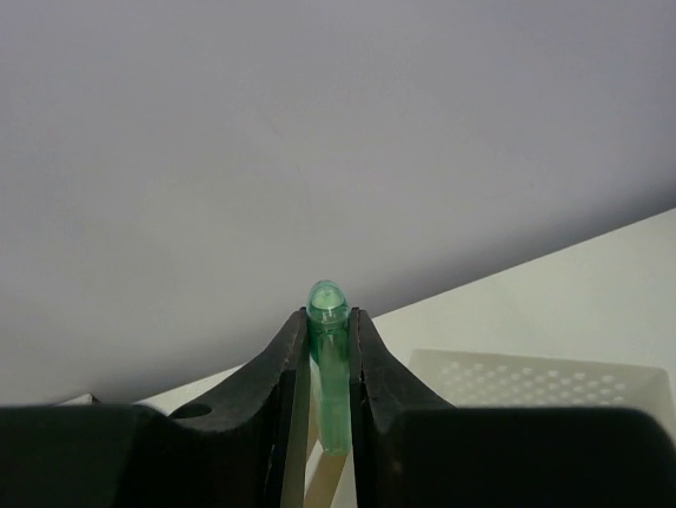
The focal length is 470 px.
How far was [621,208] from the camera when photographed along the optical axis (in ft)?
1.342

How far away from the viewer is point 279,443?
0.244 feet

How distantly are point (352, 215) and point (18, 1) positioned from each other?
0.789 ft

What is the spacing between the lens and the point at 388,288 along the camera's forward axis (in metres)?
0.422

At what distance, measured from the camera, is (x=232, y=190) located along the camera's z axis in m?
0.340

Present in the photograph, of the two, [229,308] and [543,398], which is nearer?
[543,398]

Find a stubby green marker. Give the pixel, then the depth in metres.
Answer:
(330, 370), 0.135 metres

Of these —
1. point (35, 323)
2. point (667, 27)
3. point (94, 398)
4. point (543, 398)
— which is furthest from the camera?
point (94, 398)

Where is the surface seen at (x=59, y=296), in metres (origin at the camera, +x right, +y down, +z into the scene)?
(-0.222, 0.034, 0.373)

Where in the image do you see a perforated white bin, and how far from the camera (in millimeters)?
[535,382], 238 millimeters

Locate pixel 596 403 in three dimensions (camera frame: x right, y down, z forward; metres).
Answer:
(0.131, 0.076, 0.230)

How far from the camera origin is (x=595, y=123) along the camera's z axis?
0.353 m

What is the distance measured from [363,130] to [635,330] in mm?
239

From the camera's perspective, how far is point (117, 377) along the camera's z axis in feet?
1.445

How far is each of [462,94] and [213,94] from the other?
0.167 metres

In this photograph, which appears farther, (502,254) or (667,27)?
(502,254)

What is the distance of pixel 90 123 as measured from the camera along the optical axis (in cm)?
29.5

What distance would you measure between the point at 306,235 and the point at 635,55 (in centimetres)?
27.2

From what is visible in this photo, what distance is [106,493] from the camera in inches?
1.23
